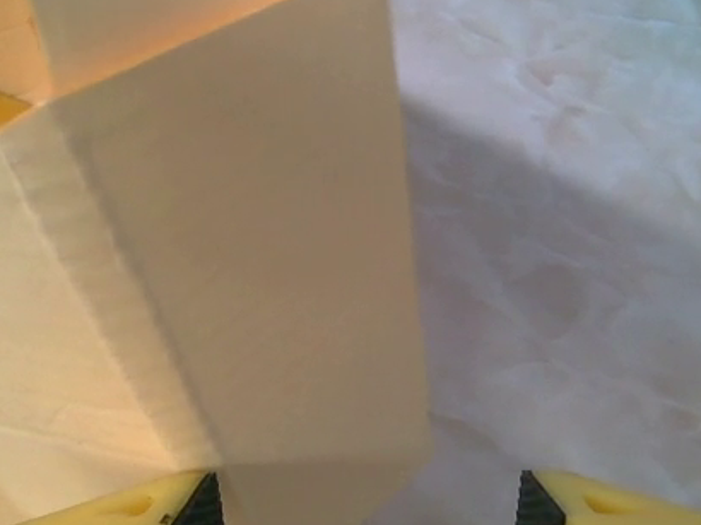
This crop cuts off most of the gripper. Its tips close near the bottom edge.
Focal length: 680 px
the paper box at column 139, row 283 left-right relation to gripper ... left
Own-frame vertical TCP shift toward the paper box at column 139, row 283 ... up
